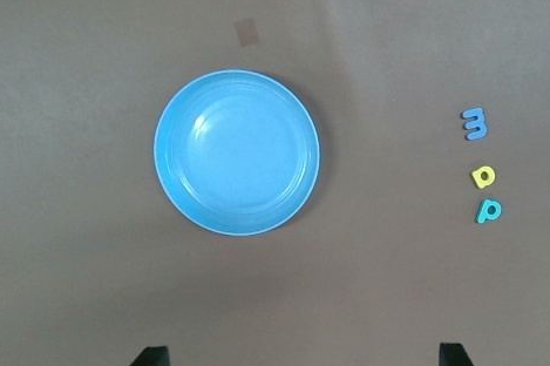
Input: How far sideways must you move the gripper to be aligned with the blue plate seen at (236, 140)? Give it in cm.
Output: 11.2 cm left
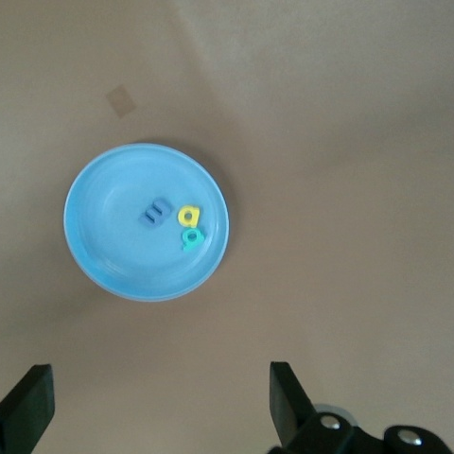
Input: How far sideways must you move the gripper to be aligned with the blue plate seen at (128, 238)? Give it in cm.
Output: 6.4 cm left
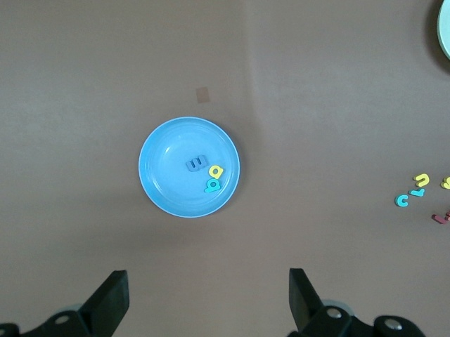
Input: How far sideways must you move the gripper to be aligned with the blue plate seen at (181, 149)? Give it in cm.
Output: 8.2 cm left
